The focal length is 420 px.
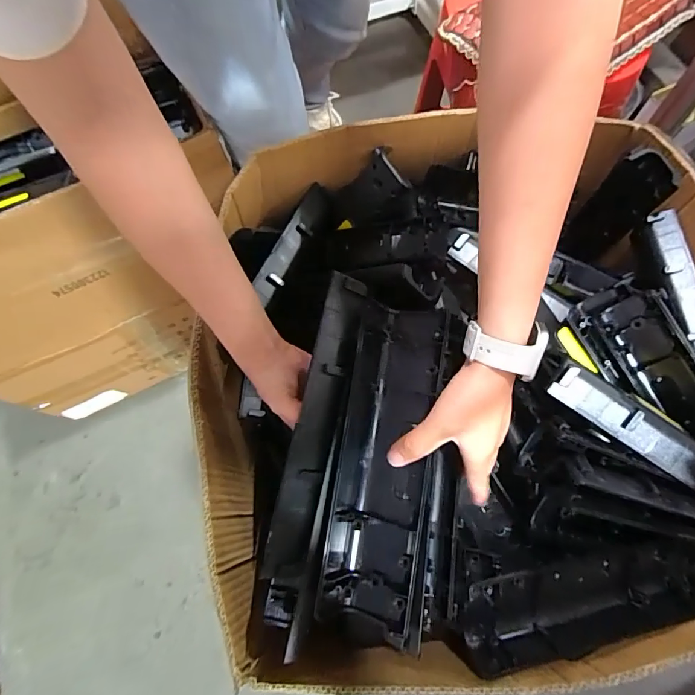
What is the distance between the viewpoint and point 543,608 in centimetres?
35.6

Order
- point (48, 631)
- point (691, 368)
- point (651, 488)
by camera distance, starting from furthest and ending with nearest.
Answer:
point (48, 631) > point (691, 368) > point (651, 488)

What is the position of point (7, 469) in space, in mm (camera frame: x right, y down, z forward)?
(-710, 257, 902)

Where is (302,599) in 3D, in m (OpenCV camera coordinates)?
(-0.035, 0.196, 0.319)

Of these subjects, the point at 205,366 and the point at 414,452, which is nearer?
the point at 414,452

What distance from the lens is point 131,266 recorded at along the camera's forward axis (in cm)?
63.4

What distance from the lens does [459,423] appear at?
0.998 ft

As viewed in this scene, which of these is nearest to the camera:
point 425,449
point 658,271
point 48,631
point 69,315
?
point 425,449

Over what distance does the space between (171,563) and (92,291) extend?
53.9 cm

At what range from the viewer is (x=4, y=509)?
2.795 feet

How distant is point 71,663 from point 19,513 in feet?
0.981

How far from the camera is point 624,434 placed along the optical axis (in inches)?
14.46

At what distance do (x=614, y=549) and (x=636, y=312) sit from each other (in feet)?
0.779

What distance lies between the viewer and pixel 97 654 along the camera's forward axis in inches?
30.16

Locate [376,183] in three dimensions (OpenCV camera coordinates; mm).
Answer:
(39, -212, 548)

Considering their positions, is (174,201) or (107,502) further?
(107,502)

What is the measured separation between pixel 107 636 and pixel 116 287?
644 millimetres

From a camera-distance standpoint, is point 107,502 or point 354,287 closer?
point 354,287

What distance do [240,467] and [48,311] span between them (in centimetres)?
36.9

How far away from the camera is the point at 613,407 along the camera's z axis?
0.367 m

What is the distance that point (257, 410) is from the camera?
53.2cm

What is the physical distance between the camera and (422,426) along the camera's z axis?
31.0 centimetres
